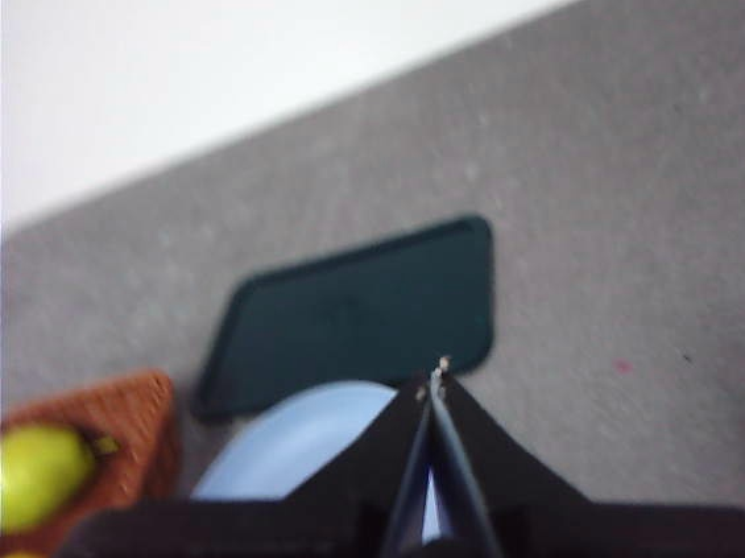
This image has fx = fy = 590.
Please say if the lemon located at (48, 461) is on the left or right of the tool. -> left
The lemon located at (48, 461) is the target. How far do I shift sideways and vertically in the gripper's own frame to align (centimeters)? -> 28.6 cm left, 22.0 cm down
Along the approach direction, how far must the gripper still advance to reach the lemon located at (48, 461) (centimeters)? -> 24.8 cm
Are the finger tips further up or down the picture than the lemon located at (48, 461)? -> up
